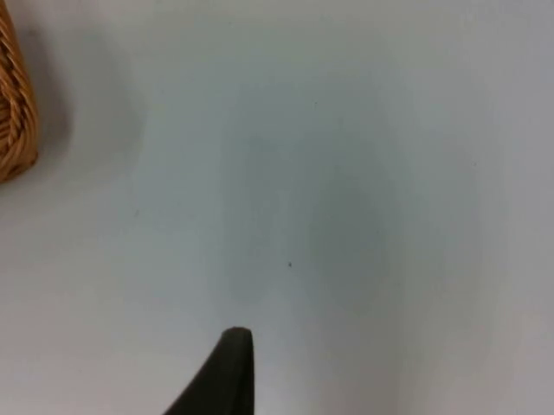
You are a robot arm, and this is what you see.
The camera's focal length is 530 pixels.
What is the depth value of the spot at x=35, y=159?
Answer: approx. 376 millimeters
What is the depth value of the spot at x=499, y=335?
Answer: approx. 340 millimeters
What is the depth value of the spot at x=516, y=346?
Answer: approx. 337 millimeters
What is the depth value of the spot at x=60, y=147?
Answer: approx. 383 millimeters
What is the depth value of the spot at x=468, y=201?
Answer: approx. 364 millimeters
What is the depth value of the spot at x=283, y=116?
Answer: approx. 385 millimeters
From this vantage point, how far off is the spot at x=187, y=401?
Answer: approx. 81 millimeters
